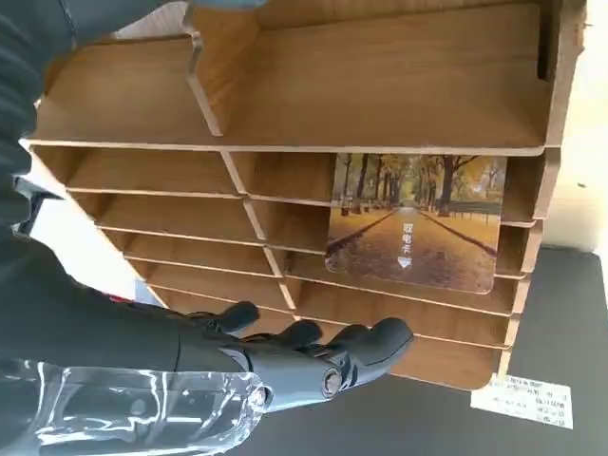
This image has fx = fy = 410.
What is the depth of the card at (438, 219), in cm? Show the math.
Physical size ≈ 5.3 cm
Opposite edges: (332, 208), (499, 226)
Size in pixels = √((499 - 332)² + (226 - 208)²) = 168 px
Depth = focal length × physical size / size in pixels = 410 × 5.3 / 168 = 12.9 cm
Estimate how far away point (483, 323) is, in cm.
18.0
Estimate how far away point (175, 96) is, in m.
0.155
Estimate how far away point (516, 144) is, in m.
0.104
